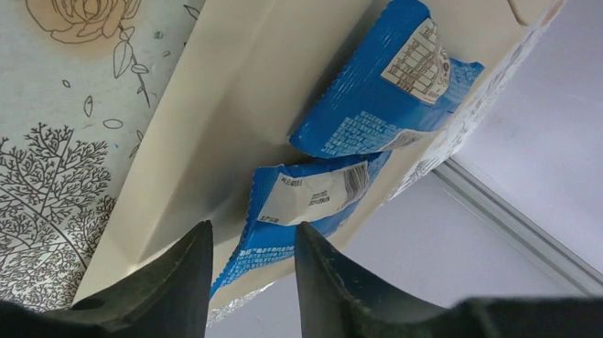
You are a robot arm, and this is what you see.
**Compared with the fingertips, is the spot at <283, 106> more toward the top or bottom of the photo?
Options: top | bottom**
top

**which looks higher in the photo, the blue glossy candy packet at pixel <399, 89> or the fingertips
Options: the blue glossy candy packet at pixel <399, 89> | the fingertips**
the blue glossy candy packet at pixel <399, 89>

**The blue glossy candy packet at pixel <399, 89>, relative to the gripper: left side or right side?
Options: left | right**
right

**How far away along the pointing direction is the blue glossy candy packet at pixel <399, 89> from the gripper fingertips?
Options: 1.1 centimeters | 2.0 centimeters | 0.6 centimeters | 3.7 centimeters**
3.7 centimeters

